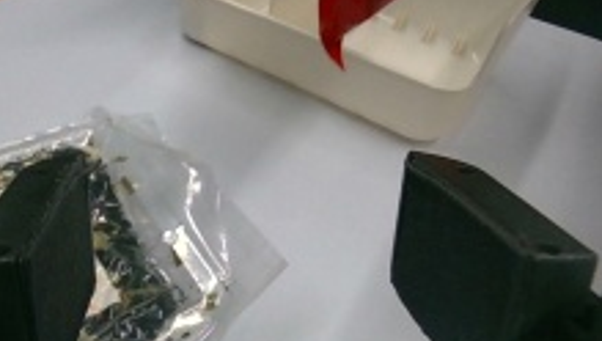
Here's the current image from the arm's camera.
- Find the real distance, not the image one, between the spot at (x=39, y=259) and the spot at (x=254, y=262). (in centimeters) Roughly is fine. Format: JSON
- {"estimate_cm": 24}
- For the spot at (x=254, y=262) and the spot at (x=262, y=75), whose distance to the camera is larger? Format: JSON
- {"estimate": "spot at (x=262, y=75)"}
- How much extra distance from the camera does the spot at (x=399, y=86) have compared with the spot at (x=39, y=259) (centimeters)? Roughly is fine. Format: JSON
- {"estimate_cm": 31}
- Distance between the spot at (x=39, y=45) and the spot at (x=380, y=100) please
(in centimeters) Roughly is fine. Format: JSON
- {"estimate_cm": 25}
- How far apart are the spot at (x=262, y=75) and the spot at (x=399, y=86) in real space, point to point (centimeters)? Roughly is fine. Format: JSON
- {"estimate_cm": 11}
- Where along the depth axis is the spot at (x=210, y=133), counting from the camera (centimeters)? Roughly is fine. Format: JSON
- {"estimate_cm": 39}
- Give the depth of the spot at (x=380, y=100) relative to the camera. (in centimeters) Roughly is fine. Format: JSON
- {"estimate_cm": 40}
